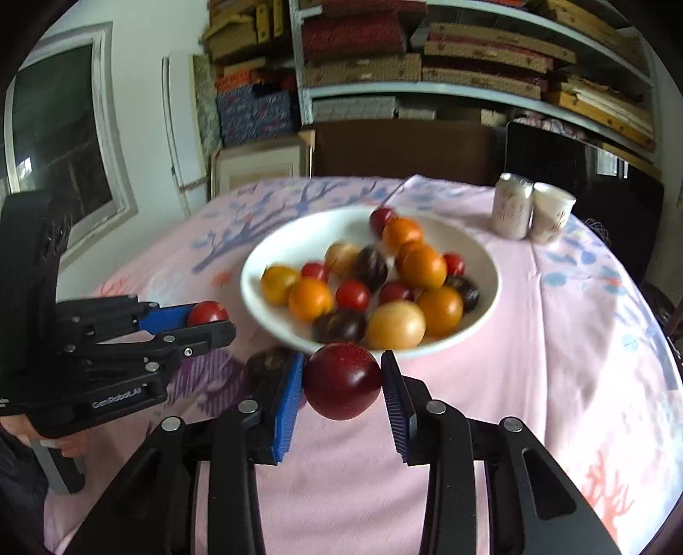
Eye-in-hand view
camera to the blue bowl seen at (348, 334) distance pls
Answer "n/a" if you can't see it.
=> n/a
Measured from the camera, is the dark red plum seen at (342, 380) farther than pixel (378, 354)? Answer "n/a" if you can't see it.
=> nope
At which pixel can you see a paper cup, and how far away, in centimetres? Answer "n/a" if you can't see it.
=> (549, 211), 28.2 centimeters
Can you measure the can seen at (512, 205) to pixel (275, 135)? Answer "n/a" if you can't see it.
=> About 132.6 centimeters.
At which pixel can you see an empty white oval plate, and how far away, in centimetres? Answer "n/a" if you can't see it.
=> n/a
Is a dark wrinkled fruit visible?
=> yep
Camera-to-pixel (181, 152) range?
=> It's roughly 111.7 centimeters from the lens.
